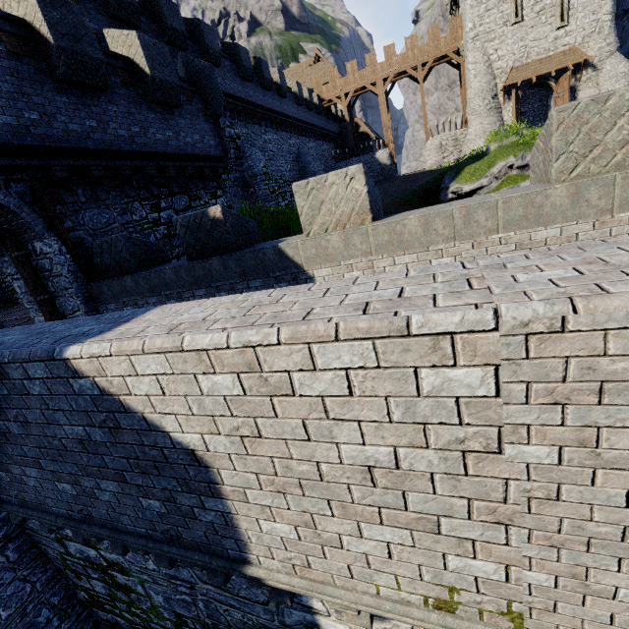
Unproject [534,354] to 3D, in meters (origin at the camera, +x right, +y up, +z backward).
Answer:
(1.01, -0.18, -1.45)

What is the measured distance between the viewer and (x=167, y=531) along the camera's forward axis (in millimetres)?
3453

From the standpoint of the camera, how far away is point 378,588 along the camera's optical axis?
259 centimetres

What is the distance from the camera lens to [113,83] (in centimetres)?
940

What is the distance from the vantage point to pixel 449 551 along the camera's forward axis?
84.5 inches

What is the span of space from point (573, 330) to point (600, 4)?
1519 inches

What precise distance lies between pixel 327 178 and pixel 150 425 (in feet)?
15.3

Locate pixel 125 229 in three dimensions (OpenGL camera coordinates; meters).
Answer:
(-5.91, 2.65, -9.82)

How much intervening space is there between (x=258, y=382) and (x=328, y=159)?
138 ft

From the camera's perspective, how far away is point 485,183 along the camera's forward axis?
18.9m

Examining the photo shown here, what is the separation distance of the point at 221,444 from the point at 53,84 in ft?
34.2

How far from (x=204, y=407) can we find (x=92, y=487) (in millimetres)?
2505

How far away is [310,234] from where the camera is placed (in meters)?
6.03

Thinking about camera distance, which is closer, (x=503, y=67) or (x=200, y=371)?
(x=200, y=371)

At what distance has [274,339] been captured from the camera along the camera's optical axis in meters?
1.90

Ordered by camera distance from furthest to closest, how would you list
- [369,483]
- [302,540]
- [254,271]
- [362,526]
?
1. [254,271]
2. [302,540]
3. [362,526]
4. [369,483]

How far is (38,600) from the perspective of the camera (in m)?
7.02

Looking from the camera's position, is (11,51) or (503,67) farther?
(503,67)

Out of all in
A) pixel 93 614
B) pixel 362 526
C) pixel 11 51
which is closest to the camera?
pixel 362 526

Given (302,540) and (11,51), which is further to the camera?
(11,51)

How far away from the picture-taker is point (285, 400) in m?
2.08

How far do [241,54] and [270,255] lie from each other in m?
21.7

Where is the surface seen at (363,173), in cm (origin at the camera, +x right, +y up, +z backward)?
(82, 238, -530)
